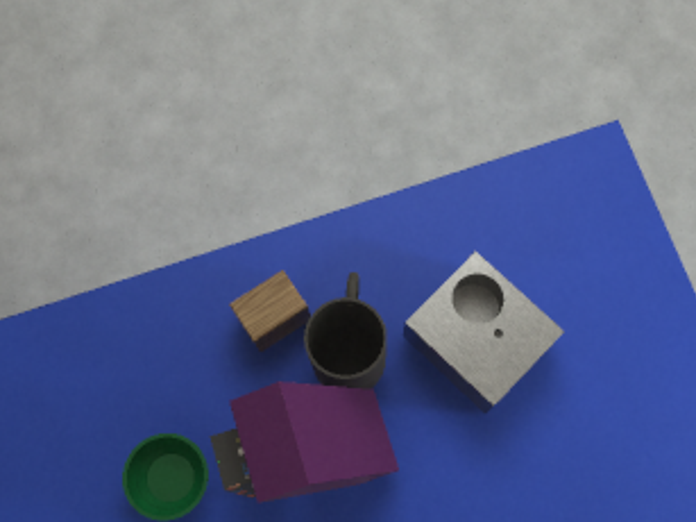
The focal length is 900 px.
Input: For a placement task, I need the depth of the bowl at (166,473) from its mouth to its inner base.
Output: about 23 millimeters
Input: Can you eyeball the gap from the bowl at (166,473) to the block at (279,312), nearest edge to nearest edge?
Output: about 111 millimeters
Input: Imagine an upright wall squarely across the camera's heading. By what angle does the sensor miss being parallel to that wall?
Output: about 73 degrees
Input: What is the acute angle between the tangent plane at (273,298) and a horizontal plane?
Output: about 0 degrees
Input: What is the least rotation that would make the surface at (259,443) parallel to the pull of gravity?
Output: about 68 degrees
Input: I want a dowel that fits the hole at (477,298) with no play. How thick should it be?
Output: about 50 millimeters
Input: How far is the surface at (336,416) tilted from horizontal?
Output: about 68 degrees
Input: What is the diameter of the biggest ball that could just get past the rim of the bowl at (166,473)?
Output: about 75 millimeters
